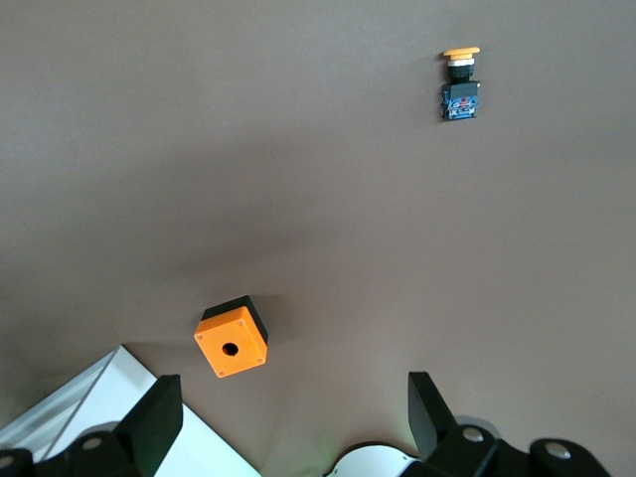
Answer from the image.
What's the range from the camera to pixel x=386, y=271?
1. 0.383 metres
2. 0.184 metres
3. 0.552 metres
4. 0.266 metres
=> 3.
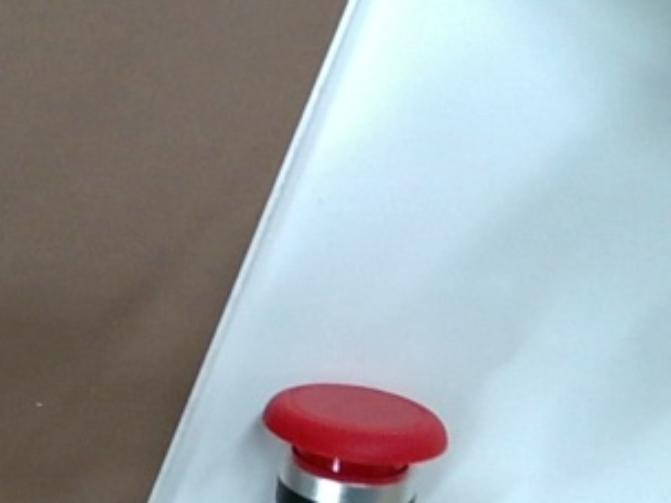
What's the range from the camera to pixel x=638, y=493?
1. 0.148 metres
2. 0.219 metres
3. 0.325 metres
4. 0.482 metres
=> 2.
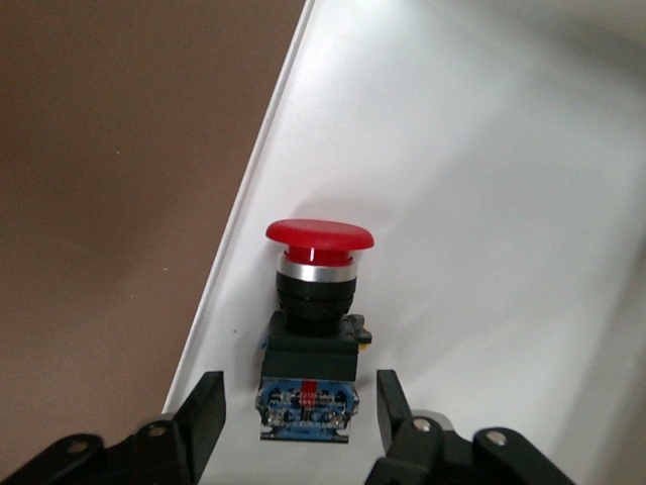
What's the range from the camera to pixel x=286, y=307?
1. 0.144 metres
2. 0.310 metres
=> 1.
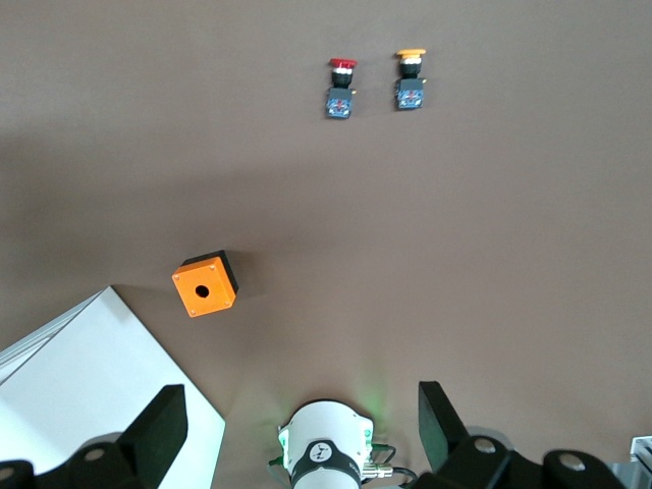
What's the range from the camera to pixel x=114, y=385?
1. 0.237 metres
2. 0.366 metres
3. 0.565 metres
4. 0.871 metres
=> 3.
